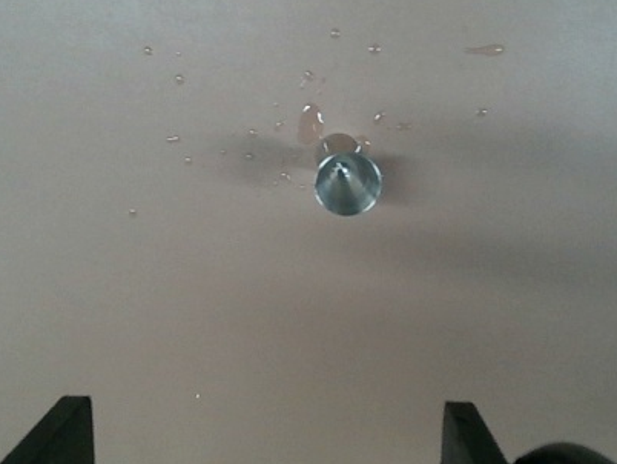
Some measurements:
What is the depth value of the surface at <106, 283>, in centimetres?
Approximately 57.5 cm.

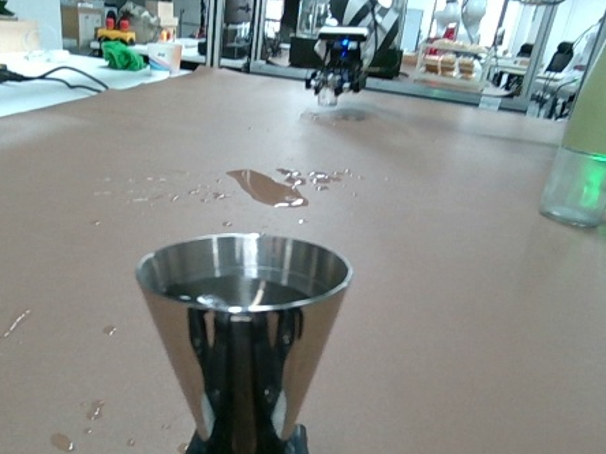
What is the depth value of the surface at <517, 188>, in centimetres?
Approximately 78.2 cm.

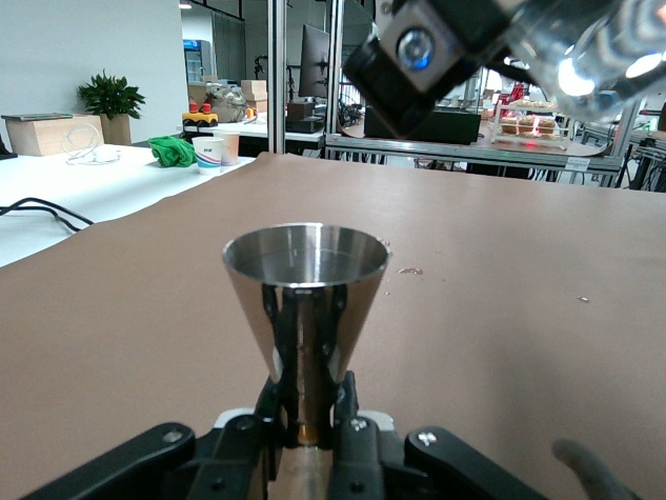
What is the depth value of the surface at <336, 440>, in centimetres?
Approximately 11.3 cm.

